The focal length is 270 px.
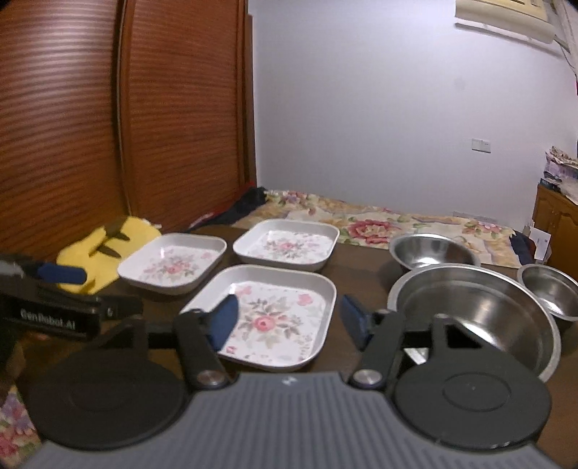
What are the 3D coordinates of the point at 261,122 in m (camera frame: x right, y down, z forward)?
(-0.271, -1.019, 2.209)

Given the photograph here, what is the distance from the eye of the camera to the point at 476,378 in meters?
0.05

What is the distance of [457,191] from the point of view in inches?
68.68

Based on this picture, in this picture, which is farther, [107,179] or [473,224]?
[473,224]

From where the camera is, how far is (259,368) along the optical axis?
8.02 inches

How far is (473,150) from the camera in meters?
1.58

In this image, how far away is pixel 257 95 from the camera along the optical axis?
83.47 inches

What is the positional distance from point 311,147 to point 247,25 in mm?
1178

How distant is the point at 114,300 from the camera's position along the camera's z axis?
0.485ft

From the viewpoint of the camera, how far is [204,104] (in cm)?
100.3

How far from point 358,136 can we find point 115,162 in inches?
67.69

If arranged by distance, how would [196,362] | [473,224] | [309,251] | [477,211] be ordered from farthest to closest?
[477,211], [473,224], [309,251], [196,362]

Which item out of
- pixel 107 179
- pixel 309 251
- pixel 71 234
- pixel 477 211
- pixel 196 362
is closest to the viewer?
pixel 196 362

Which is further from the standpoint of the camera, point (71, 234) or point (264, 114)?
point (264, 114)

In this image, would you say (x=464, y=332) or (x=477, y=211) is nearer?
(x=464, y=332)

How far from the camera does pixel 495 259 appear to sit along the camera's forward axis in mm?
851

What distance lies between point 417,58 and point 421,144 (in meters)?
0.68

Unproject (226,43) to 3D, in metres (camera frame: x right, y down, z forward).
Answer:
(-0.312, -0.929, 1.000)

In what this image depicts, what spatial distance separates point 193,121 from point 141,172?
0.33 meters

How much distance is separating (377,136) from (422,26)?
3.344 feet

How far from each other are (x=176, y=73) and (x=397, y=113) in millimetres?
1558

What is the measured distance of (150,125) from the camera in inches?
30.68

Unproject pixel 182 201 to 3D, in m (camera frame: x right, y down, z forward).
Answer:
(-0.441, -0.146, 1.011)
